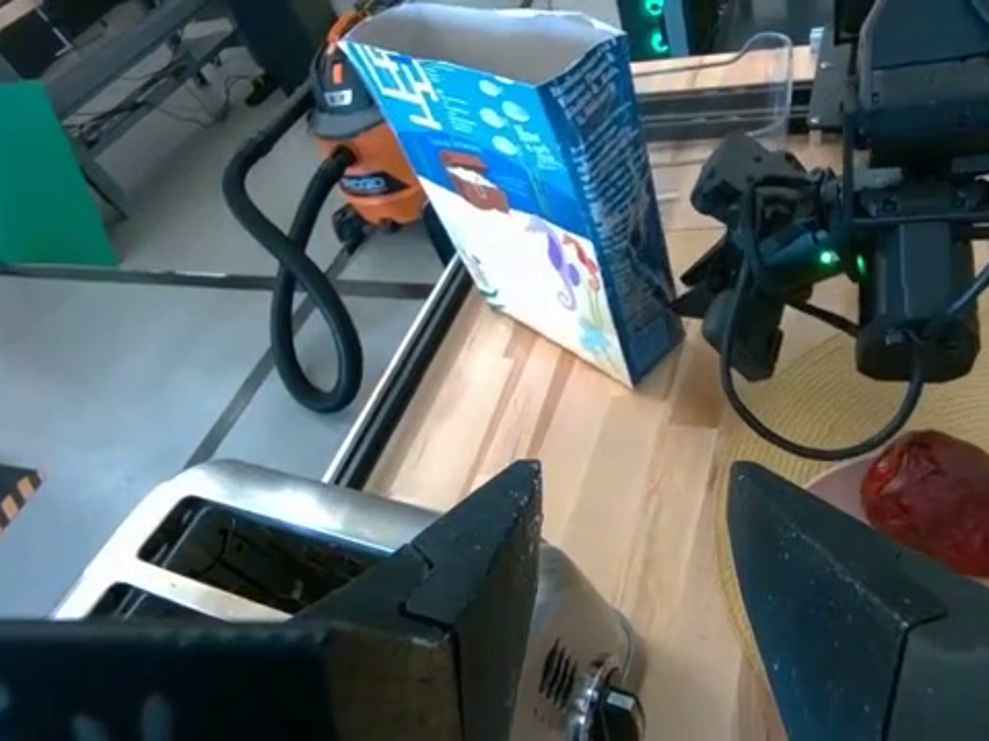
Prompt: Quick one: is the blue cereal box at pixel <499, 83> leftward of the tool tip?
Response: Yes

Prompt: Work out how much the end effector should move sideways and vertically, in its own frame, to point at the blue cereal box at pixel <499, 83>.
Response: The gripper should go 59 mm to the left and 83 mm up.

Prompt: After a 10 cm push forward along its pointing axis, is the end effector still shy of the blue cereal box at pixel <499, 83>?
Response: Yes

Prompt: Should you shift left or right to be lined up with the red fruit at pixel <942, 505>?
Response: Hmm, right.

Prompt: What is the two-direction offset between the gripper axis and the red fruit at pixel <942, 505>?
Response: Aligning the claw with the red fruit at pixel <942, 505> in gripper coordinates takes 179 mm to the right and 129 mm down.

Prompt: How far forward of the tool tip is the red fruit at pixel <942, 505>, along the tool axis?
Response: 210 mm or so.

